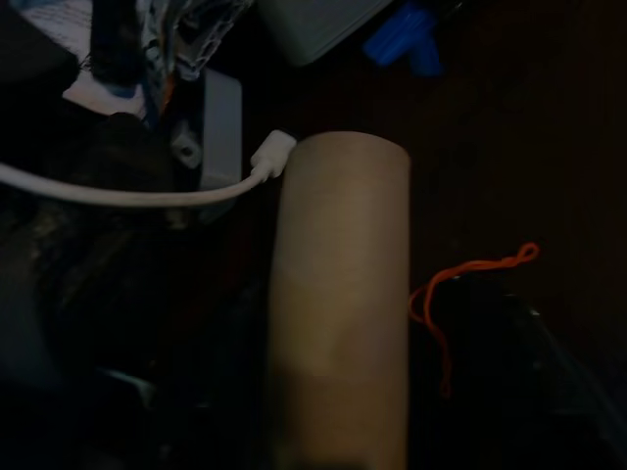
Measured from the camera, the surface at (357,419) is 79 millimetres away.
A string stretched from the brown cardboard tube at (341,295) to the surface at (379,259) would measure 12 millimetres.
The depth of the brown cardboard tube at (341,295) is 83 millimetres.
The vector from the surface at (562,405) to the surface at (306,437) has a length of 47 millimetres.
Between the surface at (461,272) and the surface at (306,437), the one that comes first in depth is the surface at (306,437).
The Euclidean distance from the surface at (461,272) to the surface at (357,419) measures 50 millimetres.
